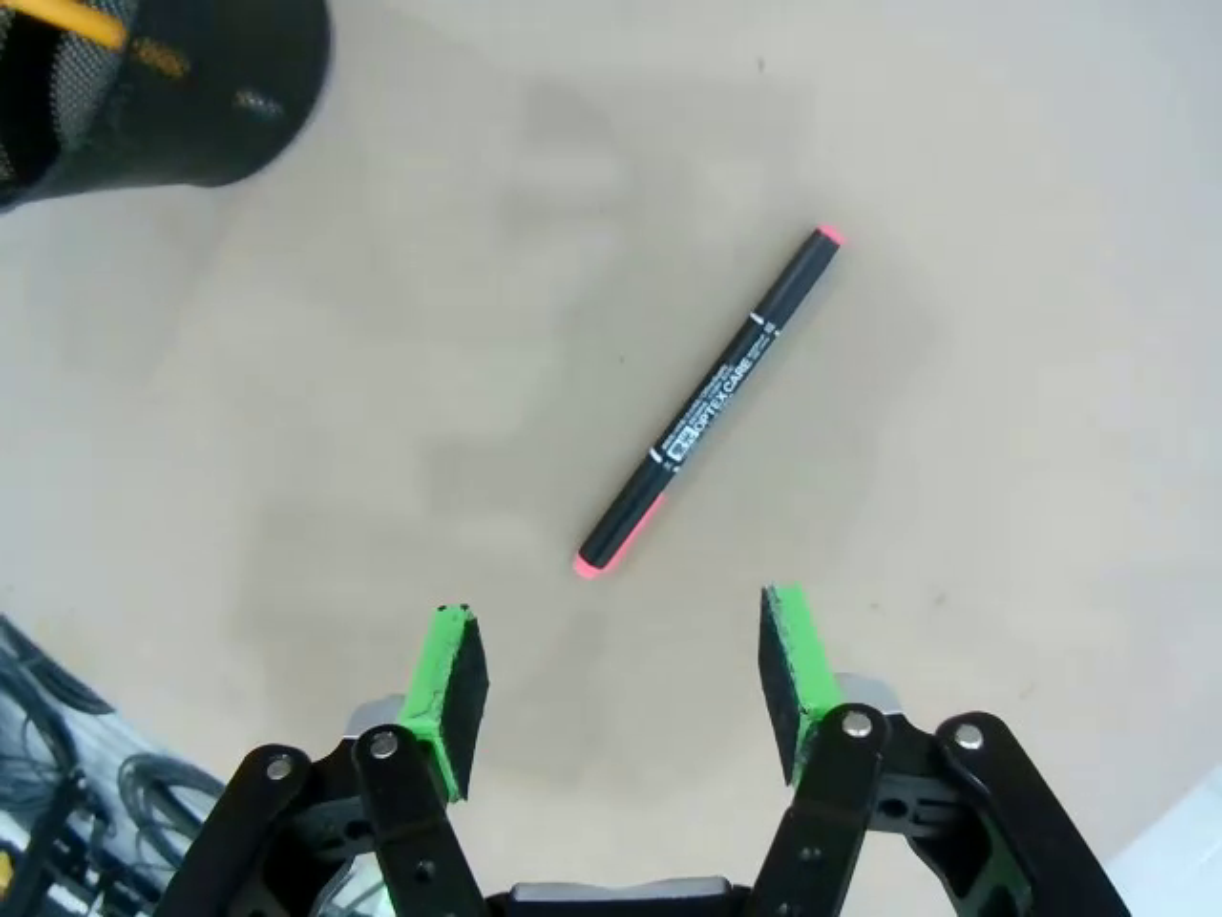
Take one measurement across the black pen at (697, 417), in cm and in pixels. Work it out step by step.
Real size ≈ 13.3 cm
Opposite edges: (584, 576), (833, 229)
Size in the image = √((833 − 584)² + (576 − 229)²) = 427 px
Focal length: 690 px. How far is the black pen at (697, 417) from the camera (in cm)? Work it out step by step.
Distance from the camera = focal length × real size ÷ size in the image = 690 × 13.3 ÷ 427 = 21.5 cm
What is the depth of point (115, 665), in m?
0.27
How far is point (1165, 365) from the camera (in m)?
0.20
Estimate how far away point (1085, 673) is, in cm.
25.2
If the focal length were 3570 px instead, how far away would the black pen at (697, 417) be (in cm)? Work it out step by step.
Distance from the camera = focal length × real size ÷ size in the image = 3570 × 13.3 ÷ 427 = 111.2 cm
